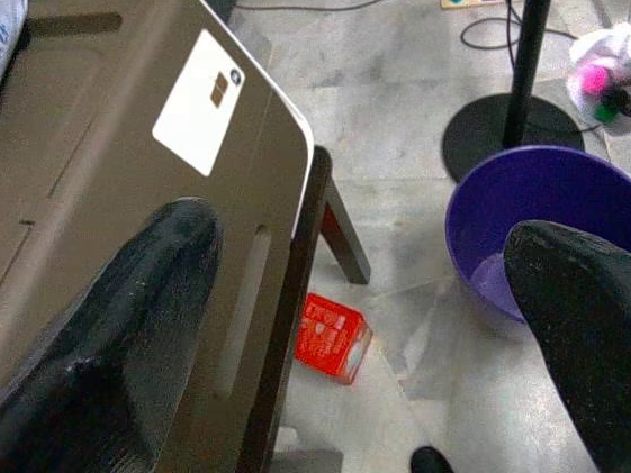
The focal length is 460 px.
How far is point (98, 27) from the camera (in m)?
0.326
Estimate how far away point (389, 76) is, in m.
1.132
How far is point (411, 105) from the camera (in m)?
1.080
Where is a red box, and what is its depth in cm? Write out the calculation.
Position in the image: (332, 336)
Edges: (317, 371), (343, 306)
Span in pixels = sqrt((343 - 317)^2 + (371 - 306)^2) = 70 px
Actual span: about 11.3 cm
Distance from the camera = focal length * actual span / span in pixels = 460 * 11.3 / 70 = 74.3 cm
